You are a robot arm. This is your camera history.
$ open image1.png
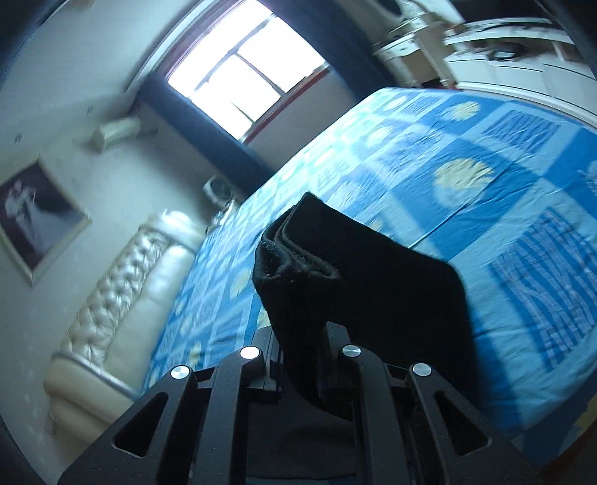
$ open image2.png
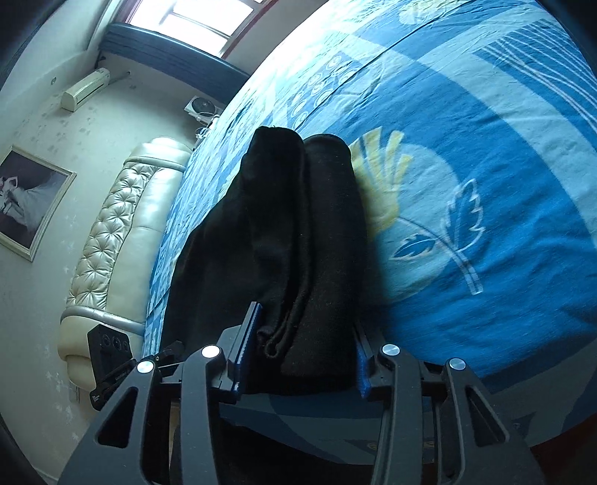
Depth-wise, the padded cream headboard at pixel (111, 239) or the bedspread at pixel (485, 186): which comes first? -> The bedspread
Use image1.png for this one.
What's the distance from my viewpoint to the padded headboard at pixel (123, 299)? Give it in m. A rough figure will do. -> Approx. 1.1 meters
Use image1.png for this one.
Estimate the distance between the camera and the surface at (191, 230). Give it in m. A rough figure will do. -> Approx. 1.9 meters
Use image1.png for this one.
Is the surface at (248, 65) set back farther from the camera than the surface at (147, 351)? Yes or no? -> Yes
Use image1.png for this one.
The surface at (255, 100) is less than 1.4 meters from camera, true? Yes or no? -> No
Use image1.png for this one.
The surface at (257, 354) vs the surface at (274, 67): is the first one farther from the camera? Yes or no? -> No
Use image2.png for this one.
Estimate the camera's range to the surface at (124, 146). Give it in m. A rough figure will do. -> Approx. 1.6 meters
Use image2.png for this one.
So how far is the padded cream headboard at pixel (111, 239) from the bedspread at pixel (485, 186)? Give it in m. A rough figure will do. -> Approx. 1.6 meters
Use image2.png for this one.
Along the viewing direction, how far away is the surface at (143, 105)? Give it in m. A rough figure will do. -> Approx. 1.9 meters
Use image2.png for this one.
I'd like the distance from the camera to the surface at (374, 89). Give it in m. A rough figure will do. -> Approx. 0.2 meters
